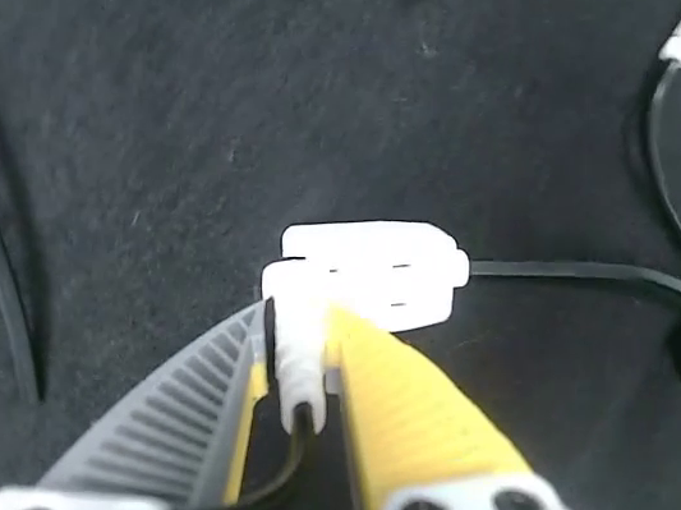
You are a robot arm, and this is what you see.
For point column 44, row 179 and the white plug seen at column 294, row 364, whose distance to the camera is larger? Point column 44, row 179
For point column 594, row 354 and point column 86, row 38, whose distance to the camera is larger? Point column 594, row 354
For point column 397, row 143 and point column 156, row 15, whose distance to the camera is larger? Point column 397, row 143
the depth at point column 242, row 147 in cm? 16.9 centimetres
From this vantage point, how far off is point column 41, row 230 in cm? 16.1 centimetres
